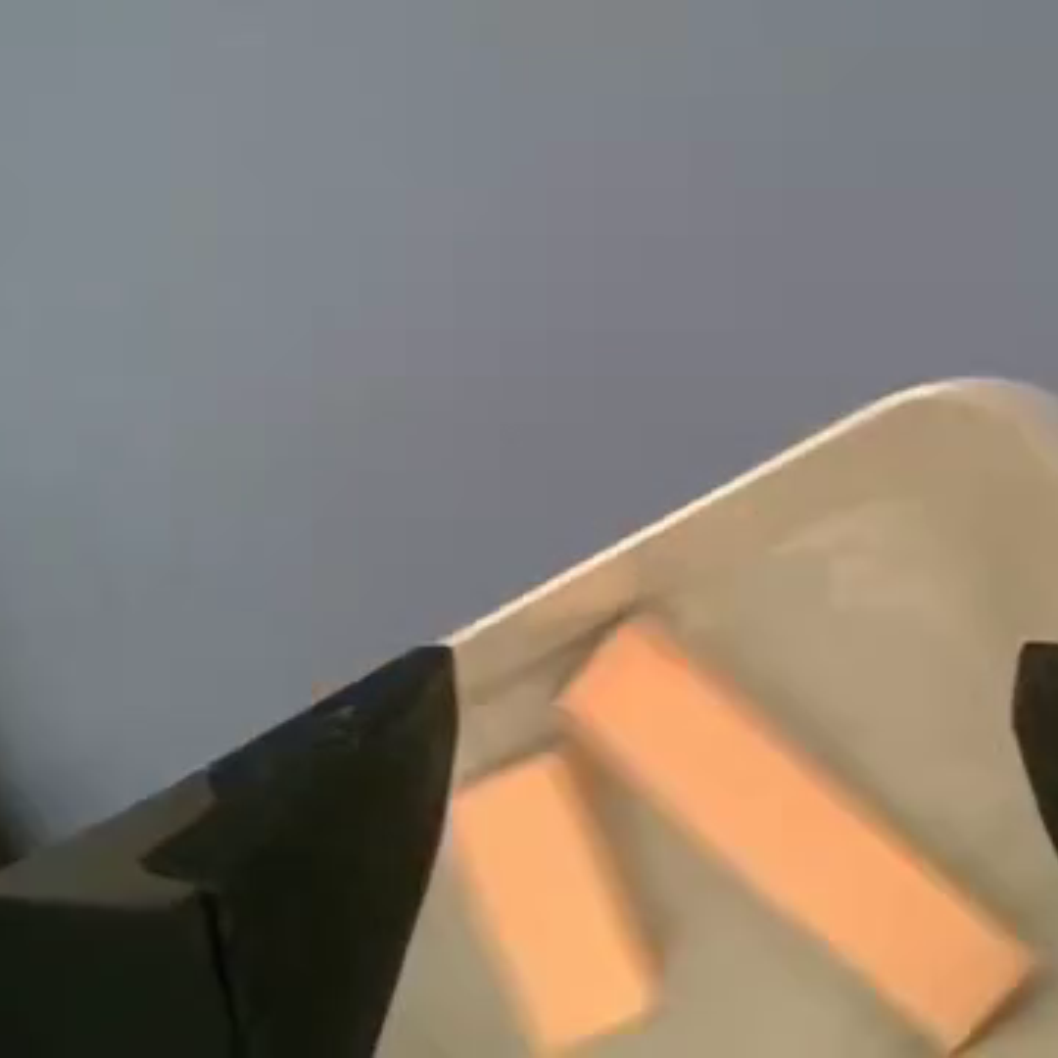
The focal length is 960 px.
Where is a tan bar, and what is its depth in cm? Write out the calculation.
Location: (662, 721)
Edges: (750, 883), (836, 786)
Span in pixels = √((836 - 750)² + (883 - 786)²) = 130 px
Actual span ≈ 2.9 cm
Depth = focal length × actual span / span in pixels = 960 × 2.9 / 130 = 21.4 cm
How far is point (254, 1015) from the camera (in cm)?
6.3
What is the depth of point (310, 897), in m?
0.070
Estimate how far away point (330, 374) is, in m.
0.249
